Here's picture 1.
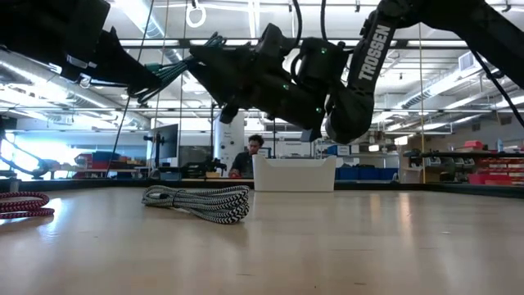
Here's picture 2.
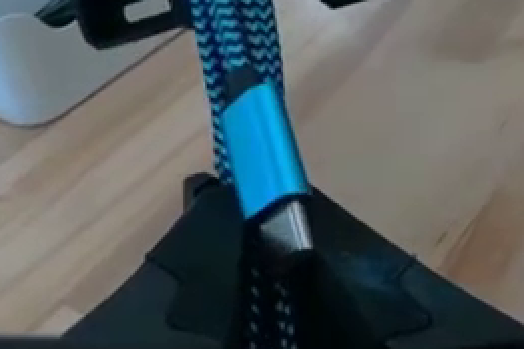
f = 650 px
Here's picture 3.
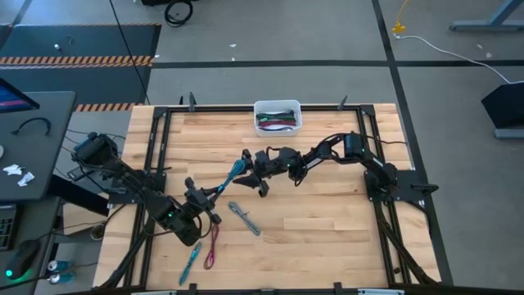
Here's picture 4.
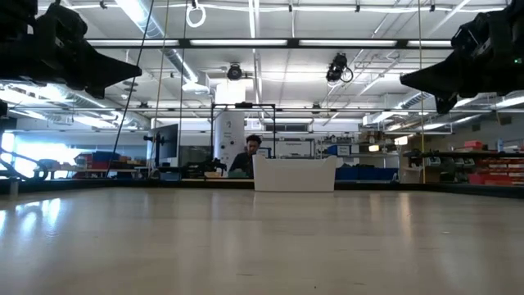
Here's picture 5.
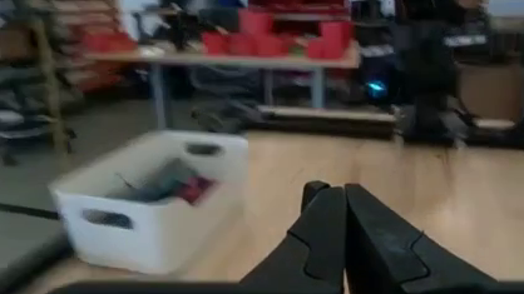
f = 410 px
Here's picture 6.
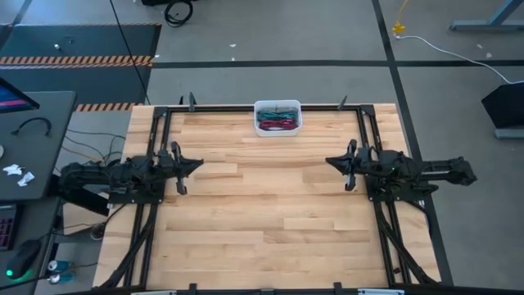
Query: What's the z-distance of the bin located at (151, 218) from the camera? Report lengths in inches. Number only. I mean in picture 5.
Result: 14.6
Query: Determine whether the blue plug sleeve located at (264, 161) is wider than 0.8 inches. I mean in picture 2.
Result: No.
